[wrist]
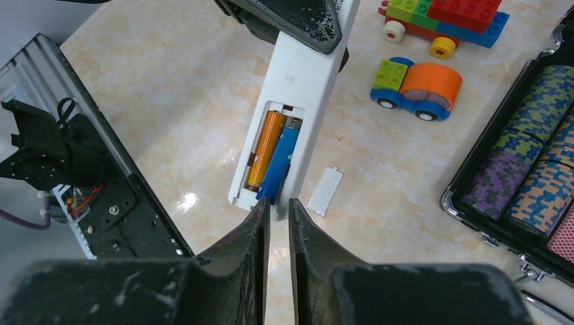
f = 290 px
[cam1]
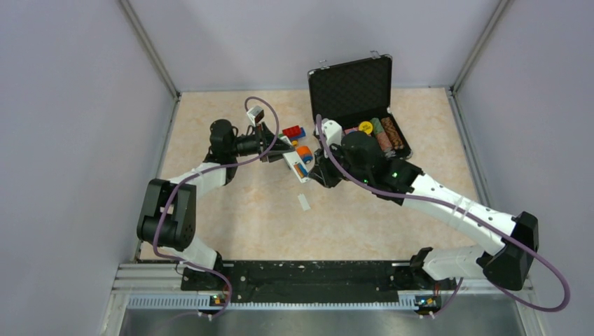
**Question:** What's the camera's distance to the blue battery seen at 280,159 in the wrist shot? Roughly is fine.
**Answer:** The picture puts the blue battery seen at 280,159 in the wrist shot at a depth of 155 mm.

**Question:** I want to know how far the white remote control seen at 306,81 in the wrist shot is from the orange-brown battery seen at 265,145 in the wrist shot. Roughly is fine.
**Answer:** The real-world distance between the white remote control seen at 306,81 in the wrist shot and the orange-brown battery seen at 265,145 in the wrist shot is approximately 40 mm.

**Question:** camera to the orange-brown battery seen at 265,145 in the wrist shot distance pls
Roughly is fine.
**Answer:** Looking through the camera, the orange-brown battery seen at 265,145 in the wrist shot is about 159 mm away.

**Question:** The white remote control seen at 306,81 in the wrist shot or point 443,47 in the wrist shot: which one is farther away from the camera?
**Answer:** Between the white remote control seen at 306,81 in the wrist shot and point 443,47 in the wrist shot, the one lying at greater depth is point 443,47 in the wrist shot.

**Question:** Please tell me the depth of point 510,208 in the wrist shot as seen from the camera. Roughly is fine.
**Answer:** Measured from the camera, point 510,208 in the wrist shot is 296 mm away.

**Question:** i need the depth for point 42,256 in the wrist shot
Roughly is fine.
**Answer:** Looking through the camera, point 42,256 in the wrist shot is about 452 mm away.

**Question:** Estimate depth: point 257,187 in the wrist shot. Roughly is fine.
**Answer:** Seen from the camera, point 257,187 in the wrist shot lies at a depth of 162 mm.

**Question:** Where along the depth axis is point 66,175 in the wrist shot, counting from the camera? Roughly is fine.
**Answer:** Along the camera's viewing axis, point 66,175 in the wrist shot is 380 mm out.

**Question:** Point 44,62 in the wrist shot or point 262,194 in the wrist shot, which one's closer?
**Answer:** Of point 262,194 in the wrist shot and point 44,62 in the wrist shot, the camera is closer to point 262,194 in the wrist shot.

